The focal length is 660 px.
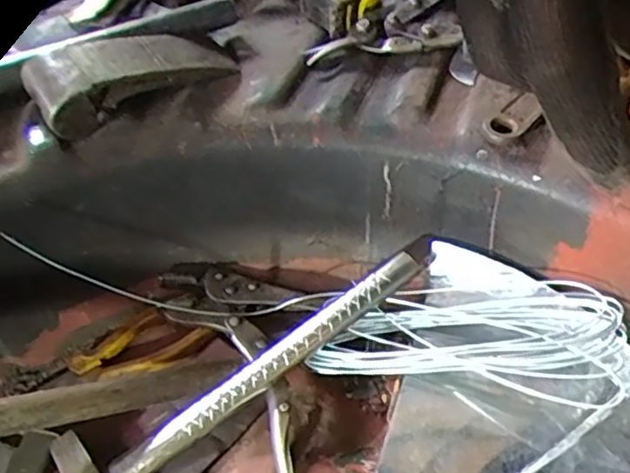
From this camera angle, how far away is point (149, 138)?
502mm

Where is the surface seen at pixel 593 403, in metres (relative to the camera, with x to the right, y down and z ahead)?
(0.183, 0.110, 0.434)

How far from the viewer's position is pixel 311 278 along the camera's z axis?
55.6 centimetres

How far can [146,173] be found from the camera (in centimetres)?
50.7

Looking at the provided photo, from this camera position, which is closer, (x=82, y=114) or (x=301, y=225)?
(x=82, y=114)

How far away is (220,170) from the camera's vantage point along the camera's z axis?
1.704 ft

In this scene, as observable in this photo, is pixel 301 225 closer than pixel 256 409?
No

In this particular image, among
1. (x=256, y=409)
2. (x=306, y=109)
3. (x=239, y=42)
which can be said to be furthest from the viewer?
(x=239, y=42)

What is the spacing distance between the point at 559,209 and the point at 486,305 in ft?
0.28

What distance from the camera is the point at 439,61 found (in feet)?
1.75

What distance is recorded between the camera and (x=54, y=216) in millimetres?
496

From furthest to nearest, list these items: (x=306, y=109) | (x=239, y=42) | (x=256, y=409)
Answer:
(x=239, y=42) > (x=306, y=109) > (x=256, y=409)

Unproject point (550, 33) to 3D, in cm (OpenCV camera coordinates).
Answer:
(6.2, -5.3, 17.3)

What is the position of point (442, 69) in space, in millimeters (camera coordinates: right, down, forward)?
(102, -134, 527)

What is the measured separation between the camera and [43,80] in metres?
0.49

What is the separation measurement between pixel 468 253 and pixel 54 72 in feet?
1.12

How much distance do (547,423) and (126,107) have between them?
0.38m

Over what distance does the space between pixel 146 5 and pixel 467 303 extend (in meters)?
0.39

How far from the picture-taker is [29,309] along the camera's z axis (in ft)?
1.68

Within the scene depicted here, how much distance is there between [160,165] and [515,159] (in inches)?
10.31

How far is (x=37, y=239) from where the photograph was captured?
50.1 cm

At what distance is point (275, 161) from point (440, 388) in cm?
20.9
